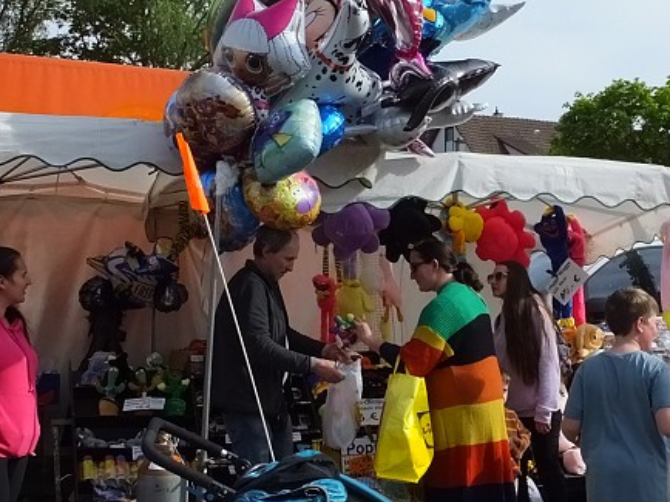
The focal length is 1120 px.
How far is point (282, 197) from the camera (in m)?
5.488
